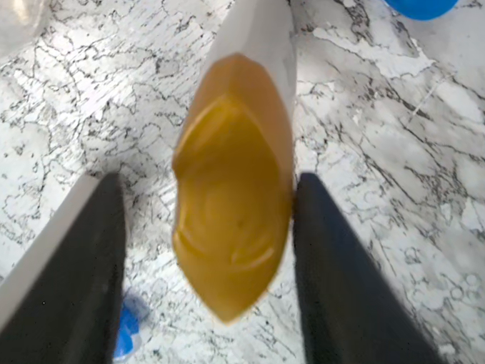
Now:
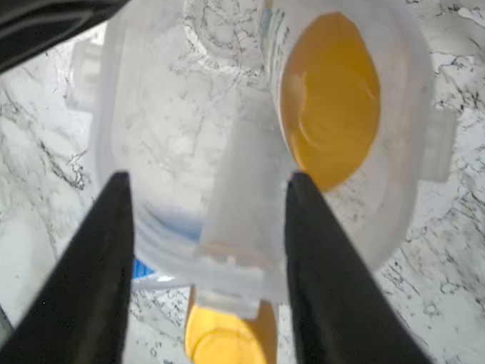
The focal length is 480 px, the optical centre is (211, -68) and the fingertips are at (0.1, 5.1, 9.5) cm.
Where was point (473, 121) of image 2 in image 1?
[339, 156]
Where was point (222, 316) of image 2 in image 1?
out of view
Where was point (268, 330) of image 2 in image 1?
out of view
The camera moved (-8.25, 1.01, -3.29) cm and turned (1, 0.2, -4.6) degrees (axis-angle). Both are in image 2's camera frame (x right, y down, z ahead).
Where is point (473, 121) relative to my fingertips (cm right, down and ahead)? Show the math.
Same point in image 1: (339, 156)
Lens distortion: small
With the camera's turn undone = (339, 156) rotated by (-1, -0.2, 4.6) degrees = (319, 176)
Parallax in x = 319 − 473 = -154 px
Pixels from centre = 319 − 211 = 108 px
Depth = (focal length × move right − pixels from centre × move ahead) / parallax = (480 × (-8.25) − 108 × (-3.29)) / (-154) = (-3960 − (-355.32)) / (-154) = -3604.68 / (-154) = 23.4 cm
Right of the camera ≈ 12.9 cm
Down from the camera ≈ 8.6 cm
From the fingertips = (right, down, depth) − fingertips = (12.9, 8.6, 23.4) − (0.1, 5.1, 9.5) = (12.8, 3.5, 13.9) cm
Between the fingers? no
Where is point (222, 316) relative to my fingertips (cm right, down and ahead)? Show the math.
Same point in image 1: out of view, so can't triangulate
Depth by eye ≈ 13.2 cm
Right of the camera ≈ 0.3 cm
Down from the camera ≈ 9.9 cm
From the fingertips = (right, down, depth) − fingertips = (0.3, 9.9, 13.2) − (0.1, 5.1, 9.5) = (0.2, 4.8, 3.7) cm
Between the fingers? no
